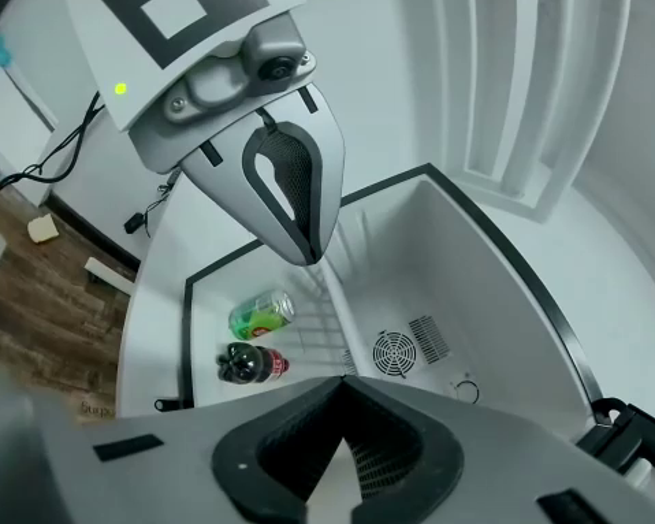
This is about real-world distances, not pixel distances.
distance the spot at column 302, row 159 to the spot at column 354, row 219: 18.3 cm
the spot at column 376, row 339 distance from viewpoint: 37.7 cm
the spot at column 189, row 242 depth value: 40.0 cm
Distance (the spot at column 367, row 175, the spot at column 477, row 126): 63.6 cm
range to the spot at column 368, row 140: 78.1 cm
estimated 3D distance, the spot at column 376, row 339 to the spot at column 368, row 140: 77.5 cm
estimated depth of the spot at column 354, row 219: 30.3 cm
